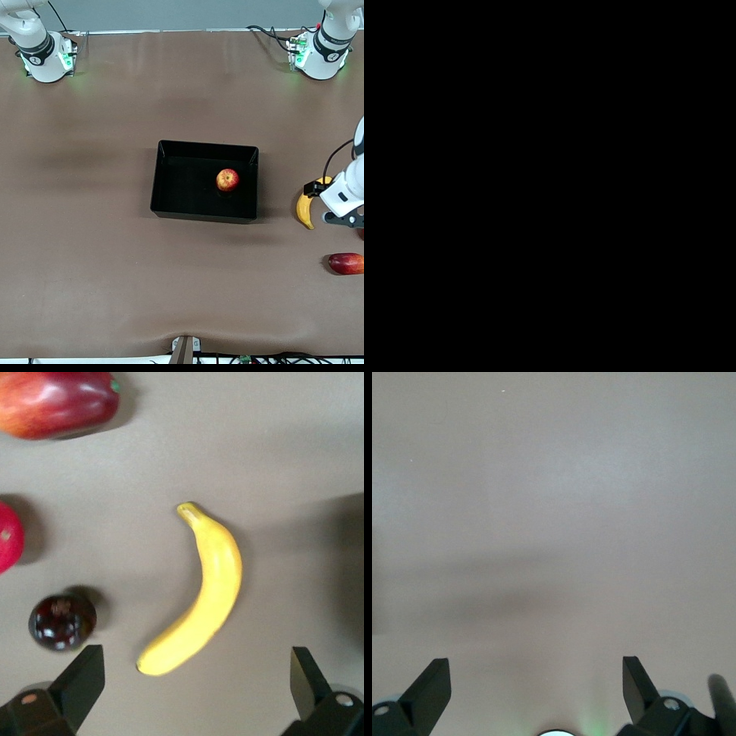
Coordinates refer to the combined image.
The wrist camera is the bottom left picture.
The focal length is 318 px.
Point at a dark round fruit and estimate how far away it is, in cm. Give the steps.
Location: (61, 620)
Edge pixels: (62, 594), (62, 651)
Apparent span = 651 − 594 = 57 px
True span ≈ 5.4 cm
Depth = focal length × true span / apparent span = 318 × 5.4 / 57 = 30.1 cm
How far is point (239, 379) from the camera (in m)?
0.281
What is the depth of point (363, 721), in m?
0.098
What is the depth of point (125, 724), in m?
0.399
